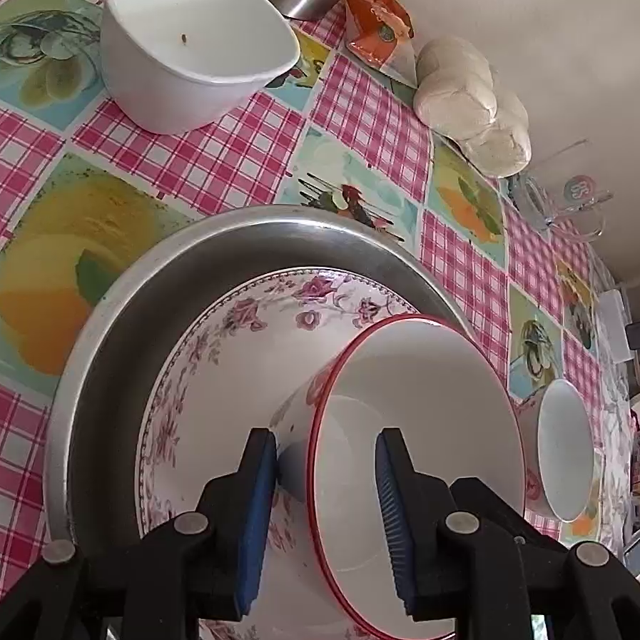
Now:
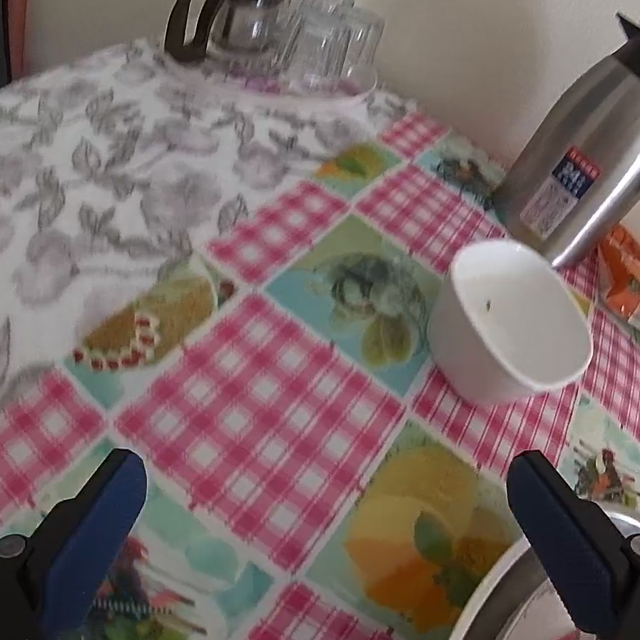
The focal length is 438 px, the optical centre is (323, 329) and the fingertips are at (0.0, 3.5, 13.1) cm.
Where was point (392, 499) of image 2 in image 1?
[46, 239]
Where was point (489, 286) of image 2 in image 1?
[160, 1]
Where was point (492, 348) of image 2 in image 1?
[151, 51]
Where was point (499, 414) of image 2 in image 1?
[191, 141]
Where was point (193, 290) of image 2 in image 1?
out of view
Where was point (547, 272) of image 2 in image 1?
out of view
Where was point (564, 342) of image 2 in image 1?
[260, 46]
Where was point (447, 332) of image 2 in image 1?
[111, 53]
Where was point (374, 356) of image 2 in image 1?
[35, 97]
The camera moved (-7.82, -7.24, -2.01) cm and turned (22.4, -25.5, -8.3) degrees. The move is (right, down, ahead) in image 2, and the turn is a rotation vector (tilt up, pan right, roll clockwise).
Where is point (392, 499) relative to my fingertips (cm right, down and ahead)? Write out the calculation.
Same point in image 1: (46, 239)
Lens distortion: too large to triangulate
Depth ≈ 23.2 cm
Right of the camera ≈ 3.9 cm
Down from the camera ≈ 9.6 cm
From the fingertips = (right, down, depth) - fingertips = (3.9, 9.6, 23.2) - (0.0, 3.5, 13.1) = (3.9, 6.1, 10.1) cm
Is that point where the fingertips would close? no
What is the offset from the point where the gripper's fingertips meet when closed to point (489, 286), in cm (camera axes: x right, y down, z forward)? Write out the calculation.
Same point in image 1: (160, 1)
Lens distortion: too large to triangulate
Depth ≈ 31.7 cm
Right of the camera ≈ 12.7 cm
Down from the camera ≈ -3.3 cm
From the fingertips = (right, down, depth) - fingertips = (12.7, -3.3, 31.7) - (0.0, 3.5, 13.1) = (12.7, -6.8, 18.6) cm
Is that point where the fingertips would close? no
